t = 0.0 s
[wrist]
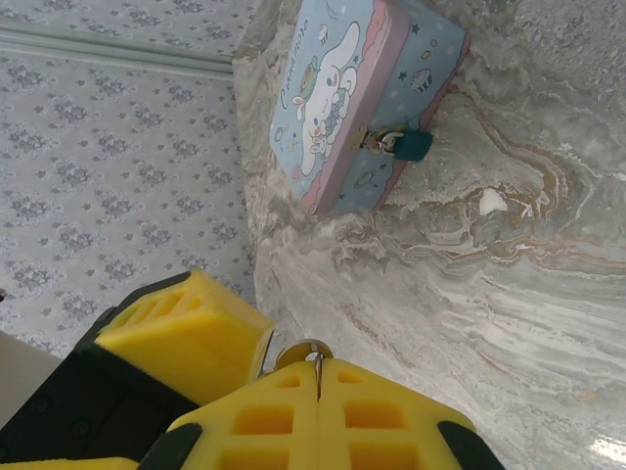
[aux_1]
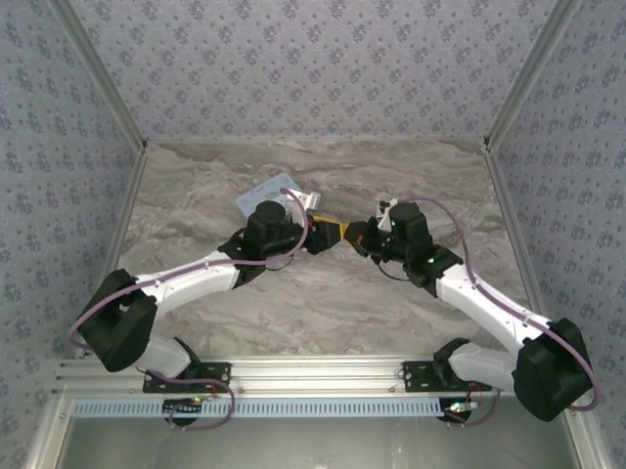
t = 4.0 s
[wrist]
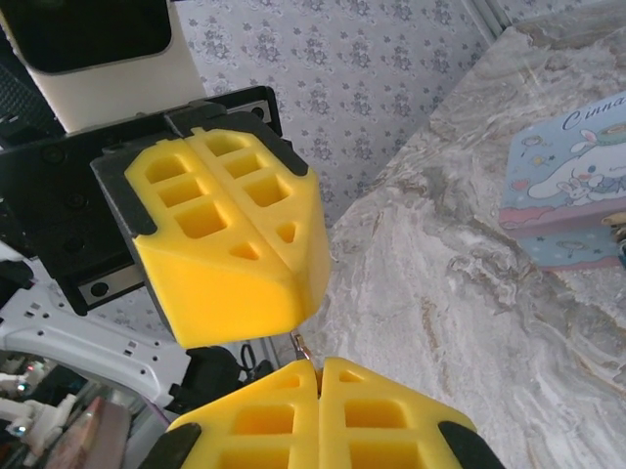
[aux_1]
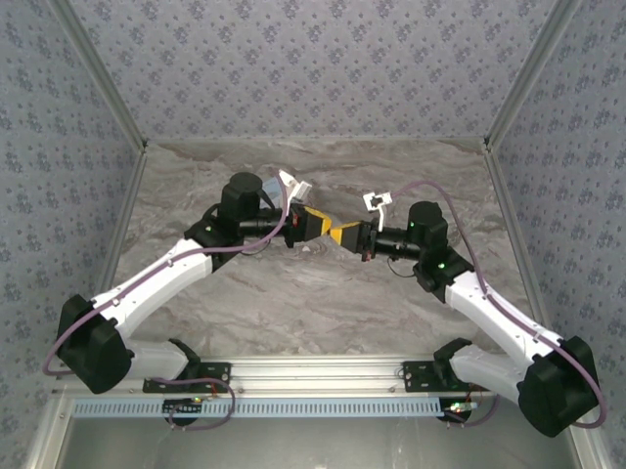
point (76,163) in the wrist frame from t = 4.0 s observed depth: 5 inches
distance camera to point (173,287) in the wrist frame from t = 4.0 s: 3 inches
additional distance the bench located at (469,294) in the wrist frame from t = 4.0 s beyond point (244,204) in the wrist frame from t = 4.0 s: 12 inches
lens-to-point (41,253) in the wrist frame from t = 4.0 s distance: 5 inches
